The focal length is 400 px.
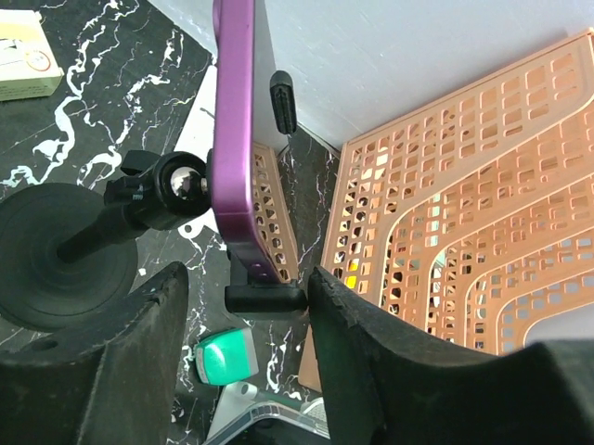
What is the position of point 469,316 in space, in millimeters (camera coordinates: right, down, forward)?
(240, 133, 589)

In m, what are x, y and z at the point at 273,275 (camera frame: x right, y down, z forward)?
(-0.007, 0.016, 0.119)

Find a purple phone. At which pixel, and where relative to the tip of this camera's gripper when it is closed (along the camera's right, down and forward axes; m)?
(234, 129), offset (0.006, -0.038, -0.068)

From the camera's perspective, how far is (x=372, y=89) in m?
0.475

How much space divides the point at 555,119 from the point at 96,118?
15.30 inches

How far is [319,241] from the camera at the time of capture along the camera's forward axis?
48.9 centimetres

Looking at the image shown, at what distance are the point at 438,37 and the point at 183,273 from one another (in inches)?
14.95

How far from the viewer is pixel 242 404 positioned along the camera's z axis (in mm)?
343

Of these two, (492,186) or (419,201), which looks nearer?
(419,201)

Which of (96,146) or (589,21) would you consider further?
(589,21)

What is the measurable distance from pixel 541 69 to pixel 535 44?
0.029 metres

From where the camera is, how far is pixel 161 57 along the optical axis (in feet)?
1.282

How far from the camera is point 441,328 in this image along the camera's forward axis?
523mm

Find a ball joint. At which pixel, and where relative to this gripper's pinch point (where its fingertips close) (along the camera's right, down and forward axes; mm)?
(178,184), offset (-26, -33, 1)

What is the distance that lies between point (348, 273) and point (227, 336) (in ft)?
0.518

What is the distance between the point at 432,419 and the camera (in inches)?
2.12

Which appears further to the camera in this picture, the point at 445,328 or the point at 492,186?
the point at 445,328

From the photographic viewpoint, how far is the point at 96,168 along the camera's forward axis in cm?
32.1

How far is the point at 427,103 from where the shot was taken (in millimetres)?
482
